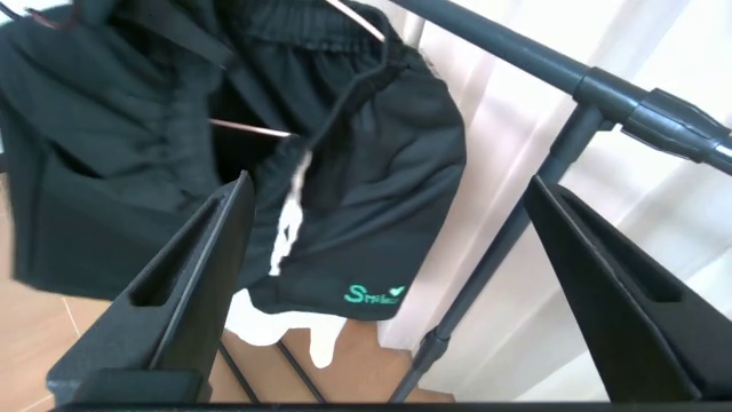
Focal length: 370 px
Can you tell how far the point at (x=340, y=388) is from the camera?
120.9 cm
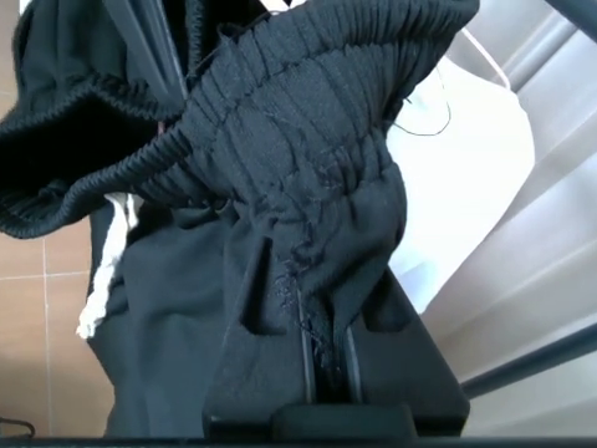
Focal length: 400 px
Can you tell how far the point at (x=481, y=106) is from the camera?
49.8 cm
